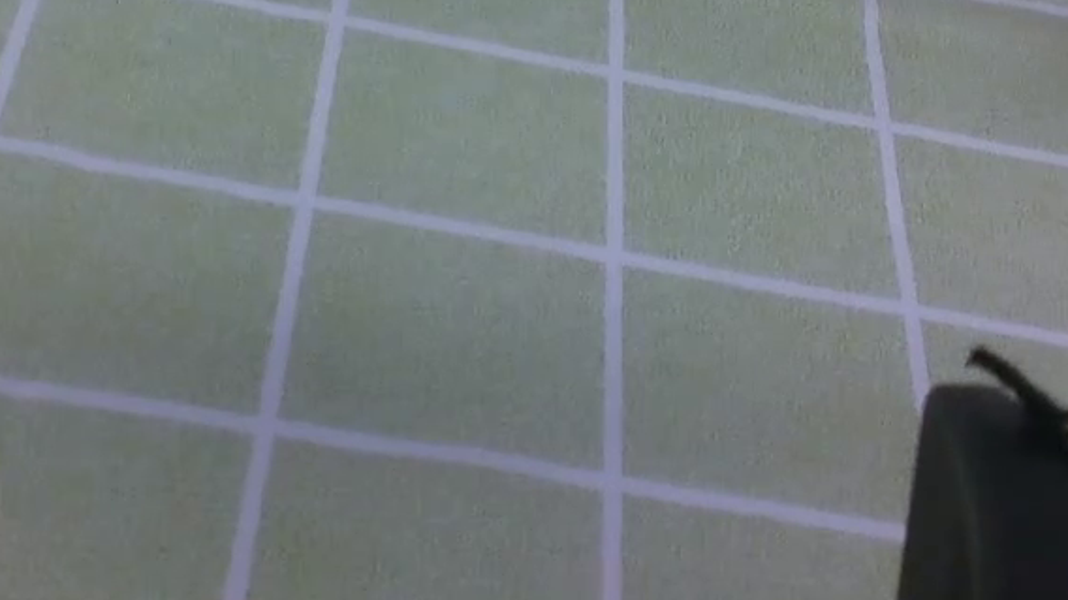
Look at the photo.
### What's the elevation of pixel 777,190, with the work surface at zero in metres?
0.000 meters

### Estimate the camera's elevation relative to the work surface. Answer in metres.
0.195 meters

